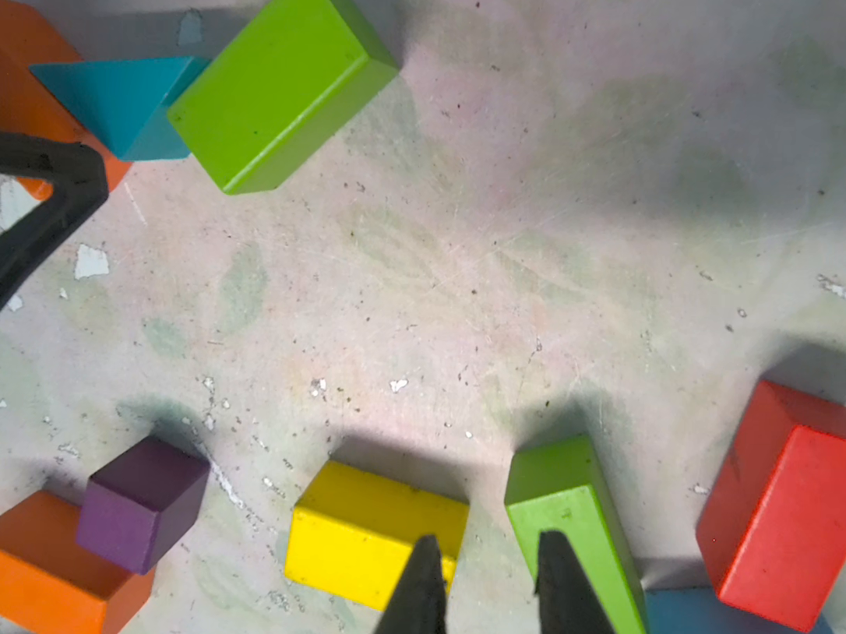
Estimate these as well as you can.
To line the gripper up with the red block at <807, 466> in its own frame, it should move 94mm right and 32mm down.
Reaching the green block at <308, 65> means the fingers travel 48mm left, 65mm up and 91mm forward.
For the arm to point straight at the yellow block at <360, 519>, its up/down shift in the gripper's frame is 71mm down.
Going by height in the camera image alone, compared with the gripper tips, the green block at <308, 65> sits higher.
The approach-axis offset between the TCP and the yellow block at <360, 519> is 60mm.
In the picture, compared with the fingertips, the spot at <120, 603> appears lower.
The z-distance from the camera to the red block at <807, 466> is 150mm.
